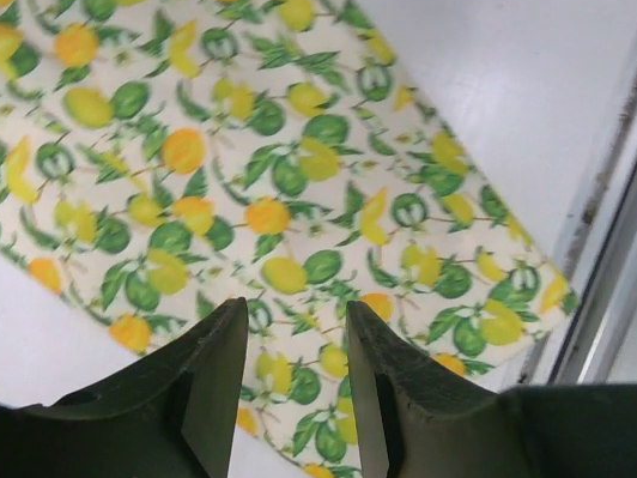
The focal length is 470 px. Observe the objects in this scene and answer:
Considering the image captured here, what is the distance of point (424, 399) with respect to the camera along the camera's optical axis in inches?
2.75

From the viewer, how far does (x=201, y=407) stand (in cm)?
8.9

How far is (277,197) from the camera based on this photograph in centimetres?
25.5

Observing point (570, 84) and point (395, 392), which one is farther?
point (570, 84)

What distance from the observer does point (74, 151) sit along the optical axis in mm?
251

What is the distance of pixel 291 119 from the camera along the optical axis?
0.841ft

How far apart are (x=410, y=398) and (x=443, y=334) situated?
0.197 meters

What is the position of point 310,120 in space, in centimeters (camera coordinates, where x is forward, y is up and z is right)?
(25.6, 6.4, -0.4)

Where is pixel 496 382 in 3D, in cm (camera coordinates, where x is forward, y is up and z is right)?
(28.1, -8.7, 10.8)

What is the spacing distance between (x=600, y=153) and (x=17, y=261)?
0.338 meters

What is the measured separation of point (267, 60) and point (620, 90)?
197 mm

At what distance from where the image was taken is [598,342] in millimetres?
281

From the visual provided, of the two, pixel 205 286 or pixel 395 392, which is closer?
pixel 395 392

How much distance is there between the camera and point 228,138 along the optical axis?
0.832ft

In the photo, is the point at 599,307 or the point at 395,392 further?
the point at 599,307

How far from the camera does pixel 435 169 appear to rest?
0.256 m

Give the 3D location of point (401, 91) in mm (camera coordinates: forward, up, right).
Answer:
(258, 80, 45)

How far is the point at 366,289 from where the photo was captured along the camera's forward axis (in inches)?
10.15

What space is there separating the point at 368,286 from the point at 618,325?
0.512 feet

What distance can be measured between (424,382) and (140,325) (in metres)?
0.220

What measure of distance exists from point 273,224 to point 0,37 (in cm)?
16.8
